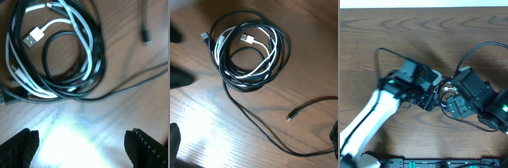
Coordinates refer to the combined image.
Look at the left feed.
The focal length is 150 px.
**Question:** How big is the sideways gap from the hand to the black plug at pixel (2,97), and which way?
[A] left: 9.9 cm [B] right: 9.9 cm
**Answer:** A

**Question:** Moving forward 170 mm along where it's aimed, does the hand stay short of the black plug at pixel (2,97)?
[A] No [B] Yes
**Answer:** A

